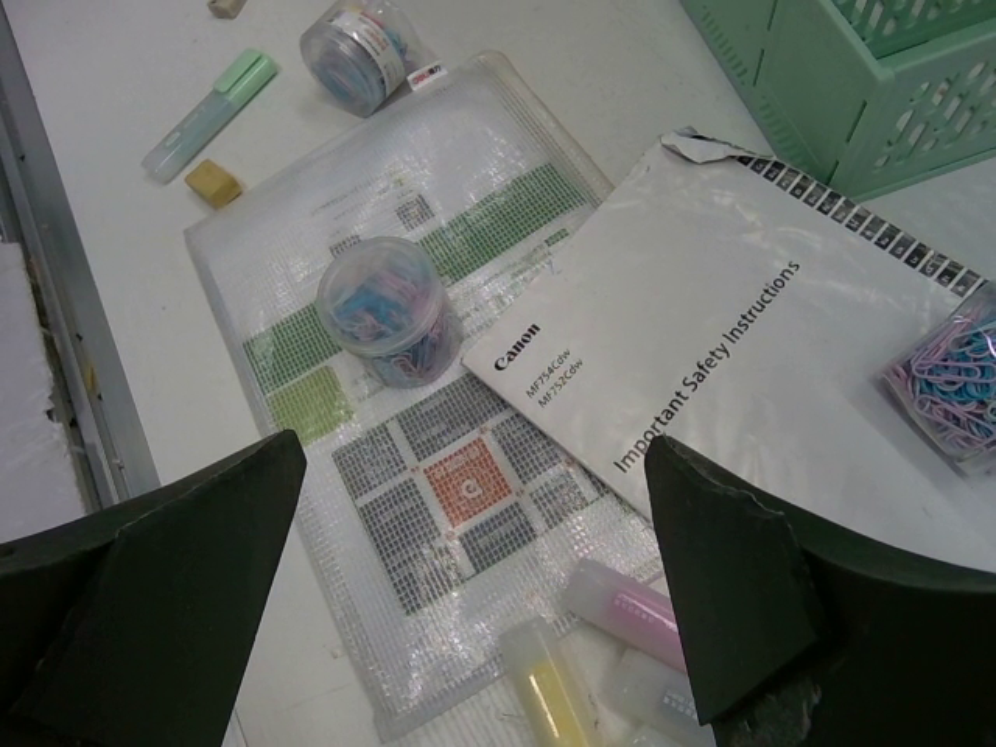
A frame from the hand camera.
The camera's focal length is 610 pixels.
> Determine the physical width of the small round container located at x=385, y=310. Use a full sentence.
The width across the small round container located at x=385, y=310 works out to 56 mm.
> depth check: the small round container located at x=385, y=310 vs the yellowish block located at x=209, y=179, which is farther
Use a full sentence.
Comparing the yellowish block located at x=209, y=179 and the small round container located at x=385, y=310, the more distant object is the yellowish block.
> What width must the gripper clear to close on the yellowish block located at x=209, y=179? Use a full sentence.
The breadth of the yellowish block located at x=209, y=179 is about 24 mm.
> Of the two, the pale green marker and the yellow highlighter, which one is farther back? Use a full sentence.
Of the pale green marker and the yellow highlighter, the one with the larger depth is the pale green marker.
